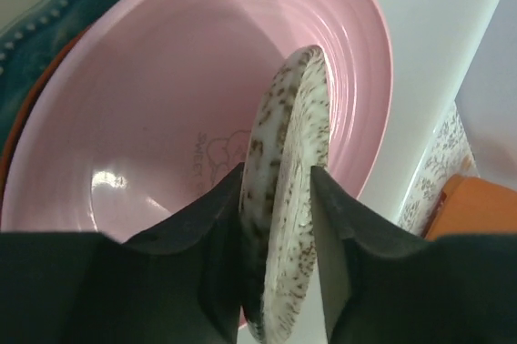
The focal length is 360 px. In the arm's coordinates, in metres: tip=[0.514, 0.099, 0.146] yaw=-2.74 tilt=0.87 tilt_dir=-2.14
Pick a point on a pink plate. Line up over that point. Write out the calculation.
Pink plate: pixel (140, 121)
Going straight down, the gripper lands at: (235, 147)
Gap right in the picture ≈ -0.042 m
Gap up in the picture ≈ 0.027 m
Picture right, in the arm's axes = (cos(yaw), sin(yaw)) = (cos(-2.74), sin(-2.74)) = (-0.920, -0.391)
Picture up, in the arm's axes = (-sin(yaw), cos(yaw)) = (0.391, -0.920)
Move = gap right × picture right + gap up × picture up = -0.042 × (-0.920, -0.391) + 0.027 × (0.391, -0.920) = (0.049, -0.008) m
New position = tip + move = (0.514, 0.099) + (0.049, -0.008) = (0.563, 0.091) m
Length of the move = √(0.049² + (-0.008)²) = 0.050 m
Lined up already (within 0.02 m)? 0.050 ≥ 0.02, so no
